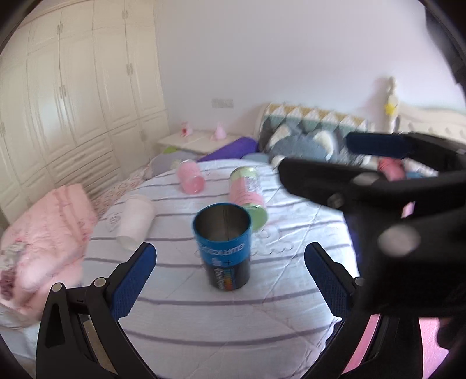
[request] how far away is the pink cup located at [193, 182] from the camera in this shot
[reply] Its depth is about 412mm.
[request] Judging by the image, how wide do you think the pink cup located at [193, 182] is?
[reply] About 53mm.
[request] Nearer to camera: the white cup located at [138, 215], or the blue cup located at [220, 226]?
[reply] The closer one is the blue cup.
[request] how wide would u say the blue cup located at [220, 226] is
[reply] Somewhere near 57mm.
